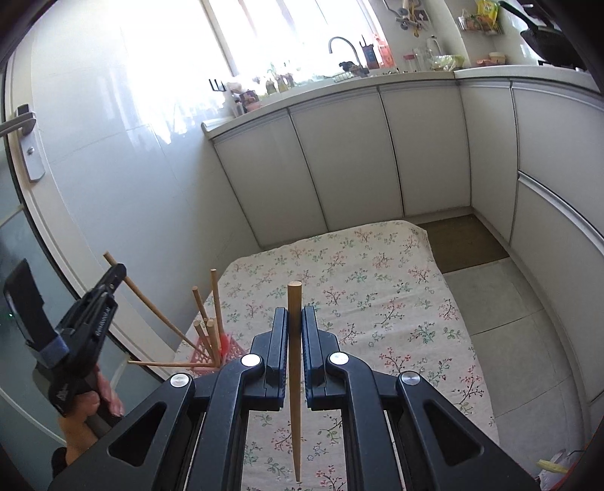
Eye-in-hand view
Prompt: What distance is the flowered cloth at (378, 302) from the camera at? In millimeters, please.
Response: 444

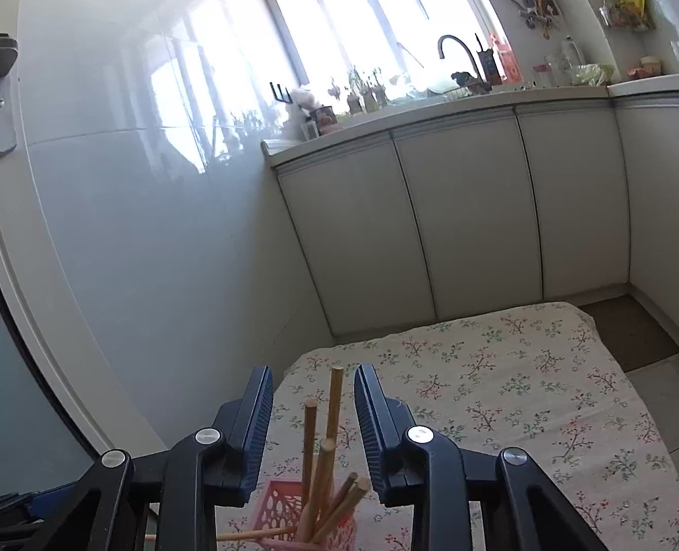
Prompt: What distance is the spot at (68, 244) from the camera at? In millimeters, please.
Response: 344

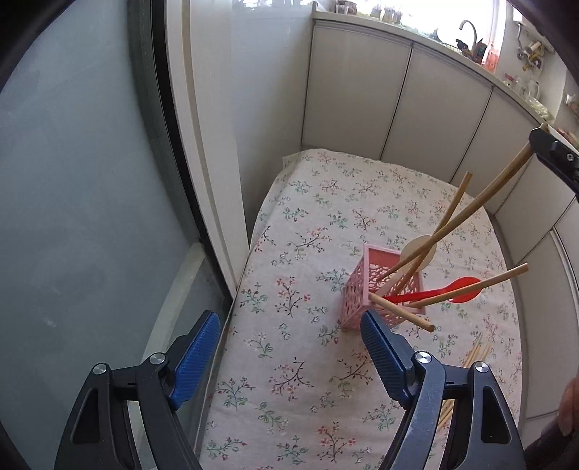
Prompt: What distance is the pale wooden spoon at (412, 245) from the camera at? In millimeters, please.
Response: 228

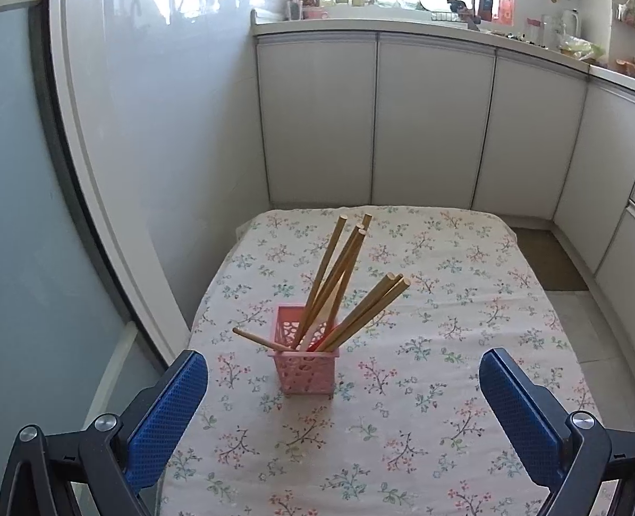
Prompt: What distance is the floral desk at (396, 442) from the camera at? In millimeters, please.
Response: 342

